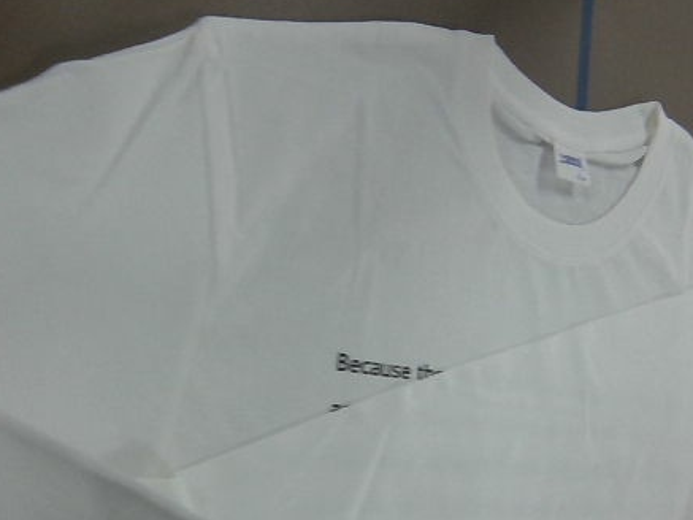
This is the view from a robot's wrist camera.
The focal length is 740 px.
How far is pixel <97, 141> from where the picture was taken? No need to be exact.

30 cm

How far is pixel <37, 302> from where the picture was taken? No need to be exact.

28 cm

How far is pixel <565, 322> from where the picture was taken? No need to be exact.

44 cm

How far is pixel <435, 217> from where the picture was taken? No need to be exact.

40 cm

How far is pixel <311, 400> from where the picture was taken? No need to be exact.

34 cm

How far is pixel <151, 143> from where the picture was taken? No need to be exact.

32 cm

